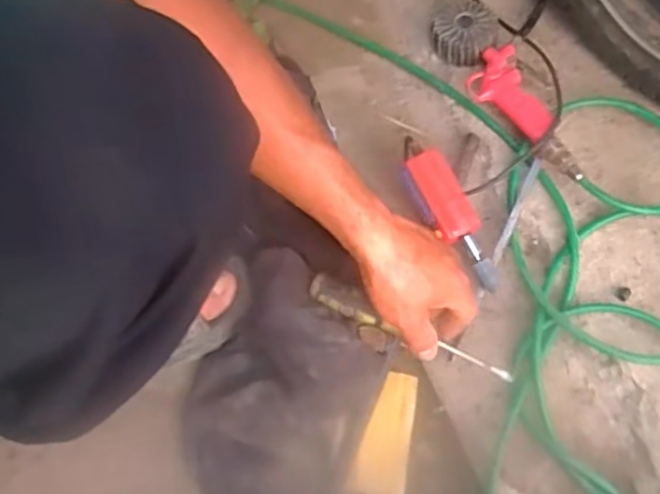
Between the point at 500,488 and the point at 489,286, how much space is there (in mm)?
181

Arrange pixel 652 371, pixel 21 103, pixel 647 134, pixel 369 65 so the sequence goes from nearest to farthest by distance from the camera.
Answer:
pixel 21 103 → pixel 652 371 → pixel 647 134 → pixel 369 65

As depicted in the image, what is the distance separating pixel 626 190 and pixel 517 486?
319 millimetres

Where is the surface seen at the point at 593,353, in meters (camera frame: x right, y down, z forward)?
(0.252, 0.103, 0.589)

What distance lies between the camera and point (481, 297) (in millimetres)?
612

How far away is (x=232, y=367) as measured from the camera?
60.2cm

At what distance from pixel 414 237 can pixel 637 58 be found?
35.5cm

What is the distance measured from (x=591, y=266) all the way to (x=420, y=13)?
355mm

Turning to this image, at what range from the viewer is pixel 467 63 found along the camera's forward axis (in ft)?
2.293

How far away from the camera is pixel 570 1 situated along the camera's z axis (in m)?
0.653

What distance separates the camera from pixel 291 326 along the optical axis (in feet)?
1.867

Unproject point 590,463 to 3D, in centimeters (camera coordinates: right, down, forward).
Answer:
(23.8, 19.9, 56.3)

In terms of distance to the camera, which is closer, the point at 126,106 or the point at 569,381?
the point at 126,106

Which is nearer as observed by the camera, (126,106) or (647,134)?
(126,106)

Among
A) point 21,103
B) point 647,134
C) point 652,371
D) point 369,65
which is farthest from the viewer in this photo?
point 369,65

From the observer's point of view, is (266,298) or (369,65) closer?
(266,298)

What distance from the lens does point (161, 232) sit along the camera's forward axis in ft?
0.850

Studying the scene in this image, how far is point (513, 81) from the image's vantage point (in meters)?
0.662

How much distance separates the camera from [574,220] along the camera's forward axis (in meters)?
0.636

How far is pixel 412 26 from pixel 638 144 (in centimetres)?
29.1

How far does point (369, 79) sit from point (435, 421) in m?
0.386

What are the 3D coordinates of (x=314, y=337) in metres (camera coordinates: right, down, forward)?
(-0.012, 0.078, 0.565)

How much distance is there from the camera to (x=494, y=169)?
2.188 feet
